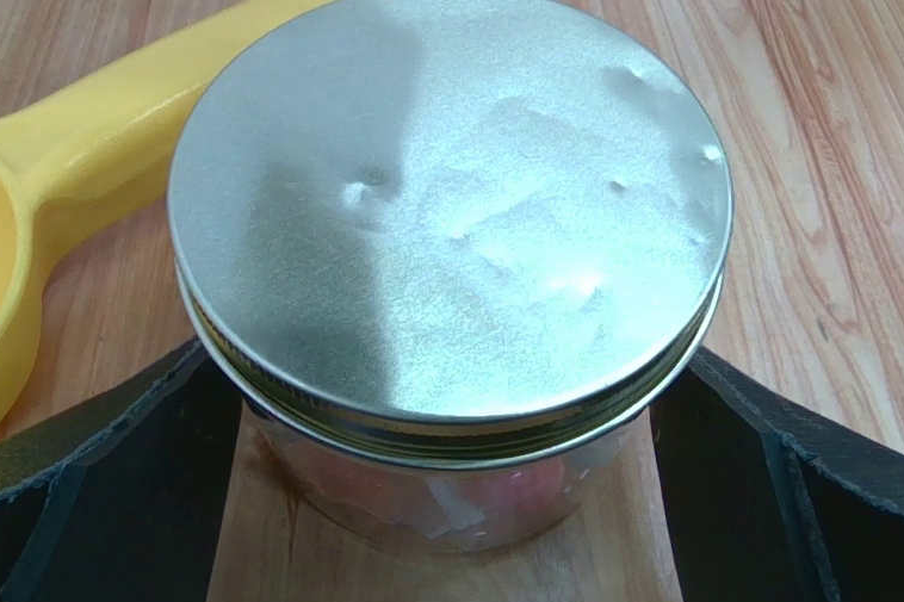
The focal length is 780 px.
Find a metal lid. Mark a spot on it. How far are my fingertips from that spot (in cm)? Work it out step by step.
Where the fingertips would meet: at (448, 354), depth ≈ 14.9 cm
Metal lid: at (449, 198), depth ≈ 10.3 cm
Ahead = object depth - fingertip depth = 10.3 - 14.9 = -4.6 cm
Right of the fingertips ≈ 0.0 cm
Down from the fingertips ≈ -2.7 cm
Straight-line distance = √(ahead² + right² + down²) = √((-4.6)² + 0.0² + (-2.7)²) = 5.3 cm
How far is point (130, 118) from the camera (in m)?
0.154
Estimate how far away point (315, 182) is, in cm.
10.4
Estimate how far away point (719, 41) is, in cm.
23.1
